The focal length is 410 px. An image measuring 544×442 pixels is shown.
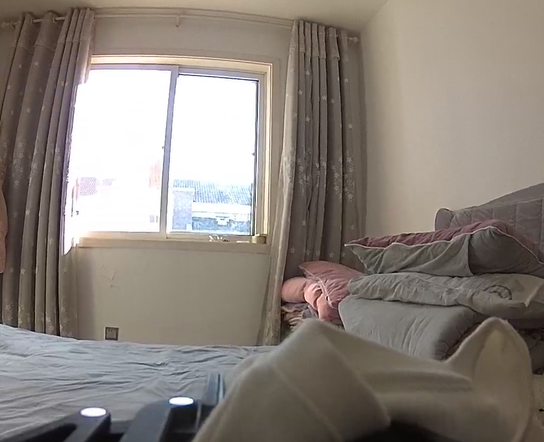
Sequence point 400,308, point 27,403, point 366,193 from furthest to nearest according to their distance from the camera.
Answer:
point 366,193 > point 400,308 > point 27,403

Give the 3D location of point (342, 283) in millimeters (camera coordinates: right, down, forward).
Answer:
(359, 308, 2011)

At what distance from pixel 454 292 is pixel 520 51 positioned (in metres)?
1.162

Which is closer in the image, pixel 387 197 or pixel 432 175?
pixel 432 175

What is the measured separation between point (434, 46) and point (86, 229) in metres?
2.405

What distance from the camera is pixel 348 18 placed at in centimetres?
275.7

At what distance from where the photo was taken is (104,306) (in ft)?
7.842

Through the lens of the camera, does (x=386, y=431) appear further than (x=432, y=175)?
No

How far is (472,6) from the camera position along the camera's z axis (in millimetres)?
1630

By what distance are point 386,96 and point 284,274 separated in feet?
4.440

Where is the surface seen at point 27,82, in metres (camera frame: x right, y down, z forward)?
(-1.597, -1.014, 2.286)

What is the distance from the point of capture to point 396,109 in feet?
7.965

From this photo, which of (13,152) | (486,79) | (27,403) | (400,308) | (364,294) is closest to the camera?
(27,403)

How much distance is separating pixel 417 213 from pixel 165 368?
1.588 meters

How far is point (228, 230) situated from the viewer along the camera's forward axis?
9.129ft

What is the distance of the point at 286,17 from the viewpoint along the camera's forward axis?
2.781 m

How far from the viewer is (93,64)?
2.570 metres

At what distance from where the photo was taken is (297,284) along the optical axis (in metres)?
2.311

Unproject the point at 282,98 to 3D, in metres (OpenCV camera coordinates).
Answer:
(0.087, -0.871, 2.796)

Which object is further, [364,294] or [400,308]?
[364,294]

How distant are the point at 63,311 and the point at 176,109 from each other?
5.136ft

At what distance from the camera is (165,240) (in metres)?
2.529

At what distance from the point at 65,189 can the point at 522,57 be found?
2.524 metres
